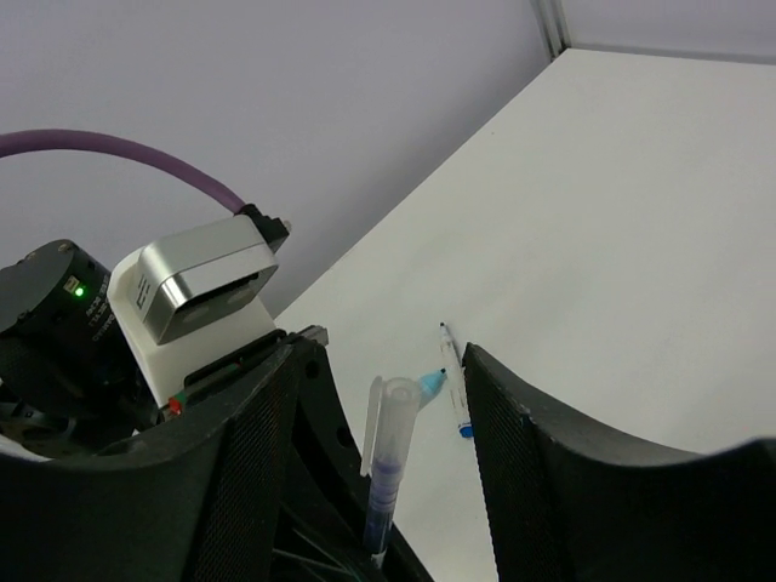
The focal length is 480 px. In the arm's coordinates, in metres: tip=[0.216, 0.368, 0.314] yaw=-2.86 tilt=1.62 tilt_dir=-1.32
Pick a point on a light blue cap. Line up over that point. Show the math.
Light blue cap: pixel (432, 382)
Going straight down, the gripper lands at: (578, 572)
Offset right in the image ≈ -0.095 m
Offset up in the image ≈ 0.185 m
Image right, in the arm's axes = (cos(yaw), sin(yaw)) = (cos(-2.86), sin(-2.86)) = (-0.961, -0.278)
Image up, in the arm's axes = (-sin(yaw), cos(yaw)) = (0.278, -0.961)
Move = offset right × image right + offset up × image up = -0.095 × (-0.961, -0.278) + 0.185 × (0.278, -0.961) = (0.143, -0.151) m
Goal = tip + move = (0.216, 0.368) + (0.143, -0.151) = (0.359, 0.217) m
Distance to move = √(0.143² + (-0.151)²) = 0.208 m
Lined up before moving (within 0.02 m)? 0.208 ≥ 0.02, so no
